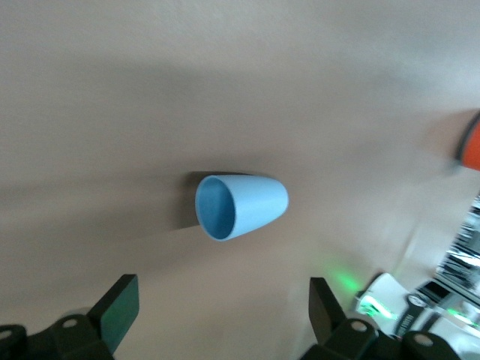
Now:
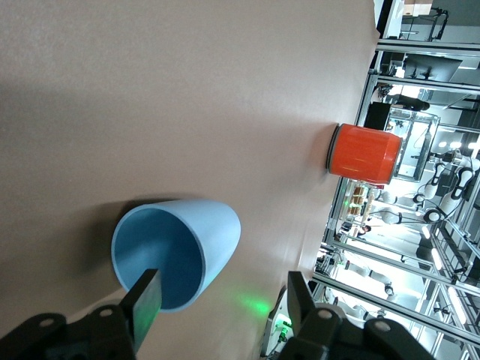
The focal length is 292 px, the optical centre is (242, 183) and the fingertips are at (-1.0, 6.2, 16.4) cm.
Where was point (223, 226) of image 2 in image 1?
[262, 197]
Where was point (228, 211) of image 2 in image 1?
[277, 188]
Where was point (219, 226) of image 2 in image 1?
[257, 197]
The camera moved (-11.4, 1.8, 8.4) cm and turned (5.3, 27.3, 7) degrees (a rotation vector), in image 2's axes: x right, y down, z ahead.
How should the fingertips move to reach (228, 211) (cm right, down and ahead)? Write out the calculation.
Same point in image 1: (277, 188)
Lens distortion: small
With the camera's turn undone = (277, 188) rotated by (-5.3, -27.3, -7) degrees = (135, 221)
Disparity in x = 135 - 228 = -93 px
Pixels from centre = 135 - 242 = -107 px
Depth = (focal length * move right - pixels from centre * move ahead) / disparity = (292 * (-11.4) - (-107) * 8.4) / (-93) = (-3328.8 - (-898.8)) / (-93) = -2430 / (-93) = 26.1 cm
Right of the camera = (x - centre x) * depth / focal length = (228 - 242) * 26.1 / 292 = -1.3 cm
Down from the camera = (y - centre y) * depth / focal length = (211 - 183) * 26.1 / 292 = 2.5 cm
From the fingertips = (right, down, depth) - fingertips = (-1.3, 2.5, 26.1) - (-1.0, 6.2, 16.4) = (-0.3, -3.7, 9.7) cm
Would closing now pinch that exact spot? no
